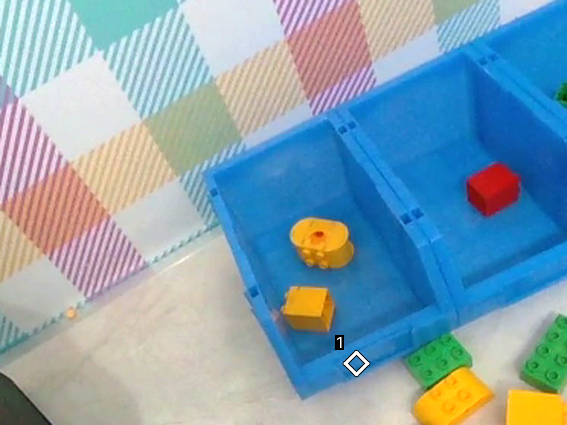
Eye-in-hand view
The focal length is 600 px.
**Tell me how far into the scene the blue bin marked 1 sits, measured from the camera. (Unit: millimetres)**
521 mm.

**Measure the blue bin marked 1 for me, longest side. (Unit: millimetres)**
247 mm.

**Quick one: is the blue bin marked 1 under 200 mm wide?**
Yes.

